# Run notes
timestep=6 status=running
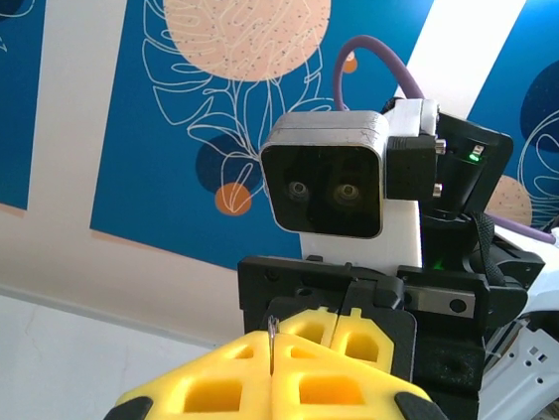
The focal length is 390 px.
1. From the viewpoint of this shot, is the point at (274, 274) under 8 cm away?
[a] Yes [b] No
[b]
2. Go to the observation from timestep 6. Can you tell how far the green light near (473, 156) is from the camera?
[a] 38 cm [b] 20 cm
[b]
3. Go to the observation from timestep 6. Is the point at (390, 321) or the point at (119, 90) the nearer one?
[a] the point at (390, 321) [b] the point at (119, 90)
[a]
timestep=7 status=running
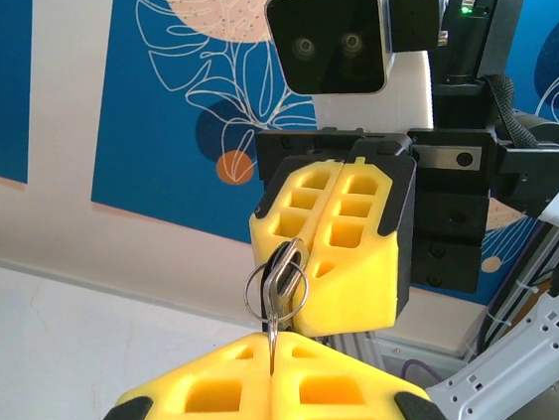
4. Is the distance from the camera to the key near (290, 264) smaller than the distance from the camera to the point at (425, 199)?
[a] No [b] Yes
[b]
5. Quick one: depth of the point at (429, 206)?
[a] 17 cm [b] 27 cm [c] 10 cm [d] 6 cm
[a]
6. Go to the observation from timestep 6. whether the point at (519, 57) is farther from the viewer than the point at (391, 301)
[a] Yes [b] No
[a]
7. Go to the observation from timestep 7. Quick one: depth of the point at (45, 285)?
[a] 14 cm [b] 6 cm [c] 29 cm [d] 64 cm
[d]
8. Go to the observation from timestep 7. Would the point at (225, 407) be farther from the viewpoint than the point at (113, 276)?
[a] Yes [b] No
[b]
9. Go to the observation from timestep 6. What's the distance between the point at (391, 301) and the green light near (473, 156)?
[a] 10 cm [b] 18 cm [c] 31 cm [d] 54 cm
[a]
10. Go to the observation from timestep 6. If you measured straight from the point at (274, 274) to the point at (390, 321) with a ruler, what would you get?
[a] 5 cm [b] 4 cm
[a]
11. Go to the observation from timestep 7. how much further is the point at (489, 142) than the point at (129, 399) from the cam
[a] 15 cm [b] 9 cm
[b]
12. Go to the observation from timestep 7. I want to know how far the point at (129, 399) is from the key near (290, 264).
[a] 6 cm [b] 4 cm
[a]
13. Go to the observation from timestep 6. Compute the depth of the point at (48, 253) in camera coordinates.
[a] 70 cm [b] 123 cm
[a]
